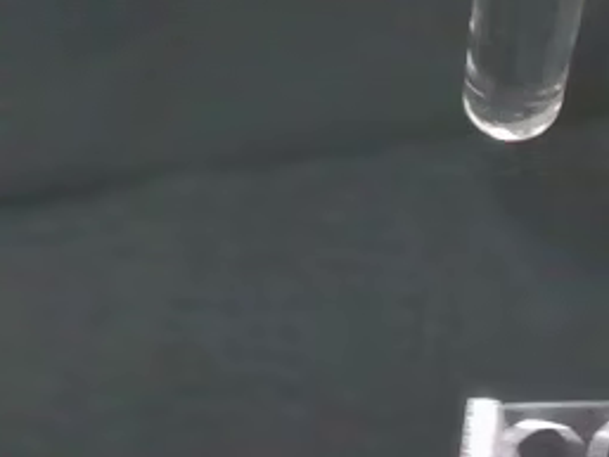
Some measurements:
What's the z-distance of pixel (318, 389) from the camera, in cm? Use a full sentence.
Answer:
From the lens, pixel (318, 389) is about 47.4 cm away.
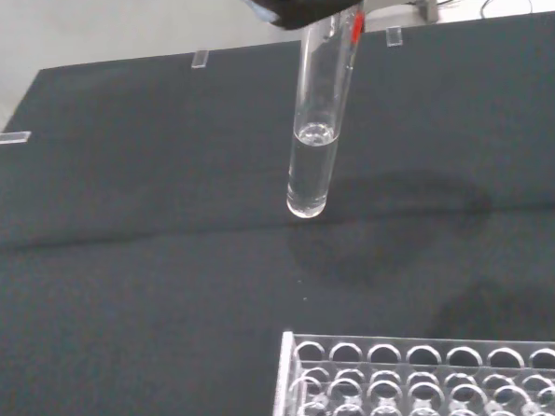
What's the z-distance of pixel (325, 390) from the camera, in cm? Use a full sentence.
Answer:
From the lens, pixel (325, 390) is about 39.2 cm away.
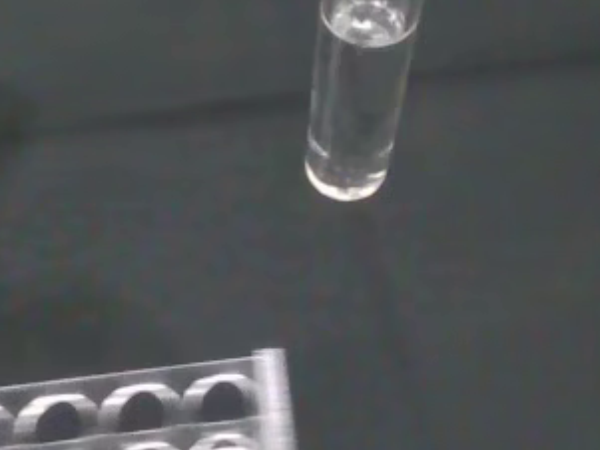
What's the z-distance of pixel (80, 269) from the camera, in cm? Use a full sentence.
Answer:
From the lens, pixel (80, 269) is about 47.9 cm away.
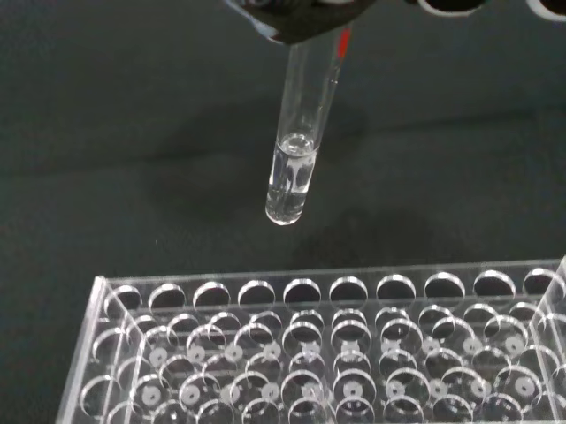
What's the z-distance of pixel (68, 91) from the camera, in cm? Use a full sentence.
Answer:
From the lens, pixel (68, 91) is about 52.1 cm away.
